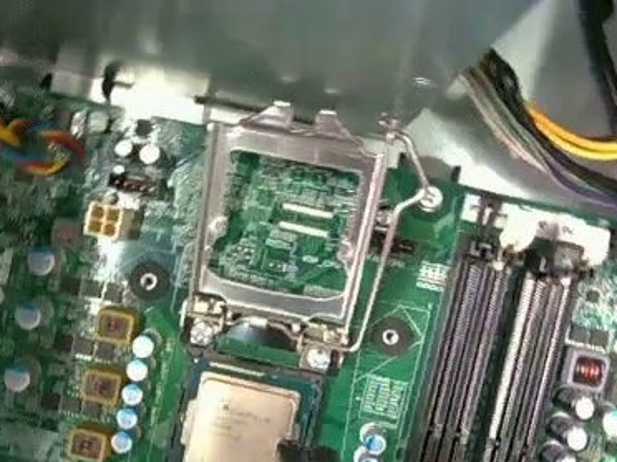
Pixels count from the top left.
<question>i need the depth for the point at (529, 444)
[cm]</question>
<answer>19.4</answer>
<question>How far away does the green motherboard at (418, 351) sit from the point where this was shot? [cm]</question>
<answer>20.0</answer>
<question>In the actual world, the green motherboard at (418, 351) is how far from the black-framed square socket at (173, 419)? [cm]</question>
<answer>7.7</answer>
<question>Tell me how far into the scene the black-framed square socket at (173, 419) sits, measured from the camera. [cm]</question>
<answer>19.5</answer>
